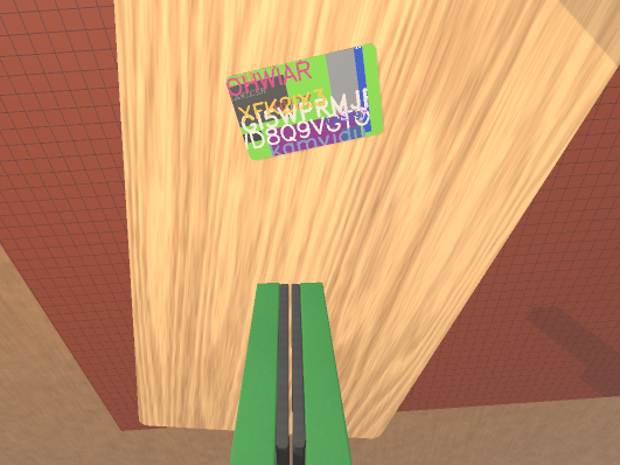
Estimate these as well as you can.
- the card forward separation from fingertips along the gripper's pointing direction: 14cm
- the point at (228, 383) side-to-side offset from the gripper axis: Left: 7cm
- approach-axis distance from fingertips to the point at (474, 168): 14cm
